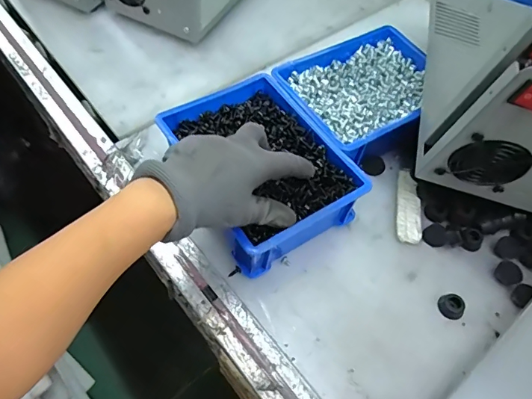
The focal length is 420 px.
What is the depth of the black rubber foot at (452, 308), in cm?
40.8
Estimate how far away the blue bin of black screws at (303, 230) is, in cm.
45.2
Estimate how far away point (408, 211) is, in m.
0.469
